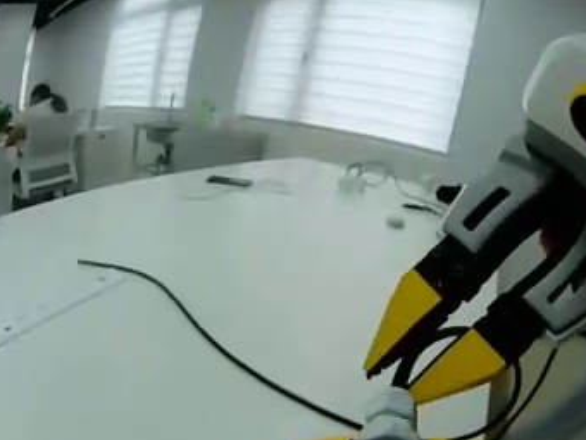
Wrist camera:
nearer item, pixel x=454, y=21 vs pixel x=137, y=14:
pixel x=454, y=21
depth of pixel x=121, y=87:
13.5 ft
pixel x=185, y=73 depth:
11.4 ft
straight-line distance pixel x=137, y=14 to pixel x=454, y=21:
12.5 ft
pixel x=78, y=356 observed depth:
1.2 ft
